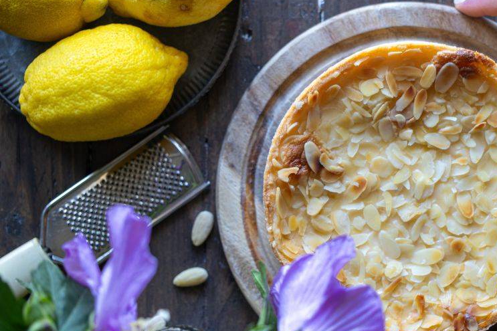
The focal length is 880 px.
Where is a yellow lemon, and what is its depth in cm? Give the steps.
Pixel: (100, 84)
Endpoints: (21, 107), (187, 57)
Size in pixels = sqrt((187 - 21)^2 + (107 - 57)^2) = 173 px
Real size: about 10.3 cm
Depth = focal length * real size / size in pixels = 880 * 10.3 / 173 = 52.4 cm
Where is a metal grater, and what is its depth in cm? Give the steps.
Pixel: (128, 184)
Endpoints: (41, 238), (192, 156)
Size in pixels = sqrt((192 - 41)^2 + (238 - 156)^2) = 172 px
Real size: about 11.2 cm
Depth = focal length * real size / size in pixels = 880 * 11.2 / 172 = 57.3 cm
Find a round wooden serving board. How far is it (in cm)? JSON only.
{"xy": [328, 53], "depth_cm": 57.5}
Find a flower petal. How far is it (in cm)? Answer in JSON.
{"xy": [125, 267], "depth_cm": 36.1}
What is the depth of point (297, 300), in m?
0.387
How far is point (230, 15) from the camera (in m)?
0.564
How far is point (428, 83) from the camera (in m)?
0.532
